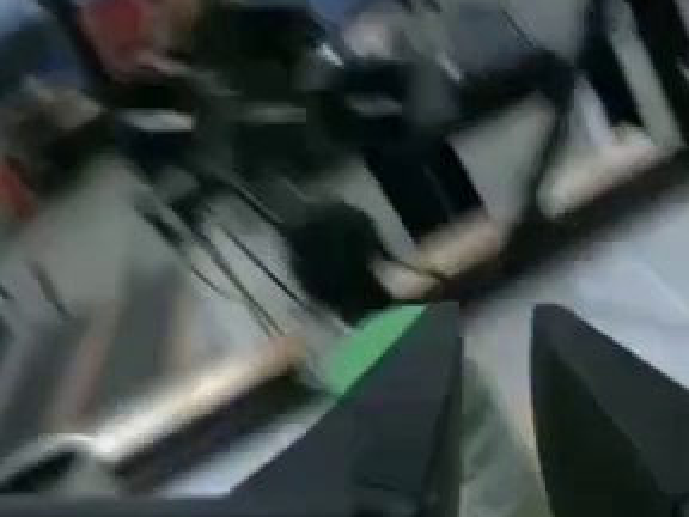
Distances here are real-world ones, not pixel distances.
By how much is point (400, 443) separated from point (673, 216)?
2.160ft

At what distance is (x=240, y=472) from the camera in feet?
2.24

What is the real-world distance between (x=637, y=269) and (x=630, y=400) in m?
0.59

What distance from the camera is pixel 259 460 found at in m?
0.68

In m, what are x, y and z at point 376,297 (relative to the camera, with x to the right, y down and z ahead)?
(0.032, 0.036, 0.736)

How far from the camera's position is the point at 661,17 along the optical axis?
677 mm

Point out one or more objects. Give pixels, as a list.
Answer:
- green-topped bottle (386, 345)

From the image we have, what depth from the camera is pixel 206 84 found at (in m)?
0.48

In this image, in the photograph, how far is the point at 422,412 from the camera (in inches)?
2.89

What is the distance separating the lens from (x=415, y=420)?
0.236ft

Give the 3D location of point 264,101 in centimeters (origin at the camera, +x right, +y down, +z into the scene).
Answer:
(-5.0, -10.0, 49.3)

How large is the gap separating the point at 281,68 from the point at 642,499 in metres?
0.46

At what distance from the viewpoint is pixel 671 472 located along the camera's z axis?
0.06 metres

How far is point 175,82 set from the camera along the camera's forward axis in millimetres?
480
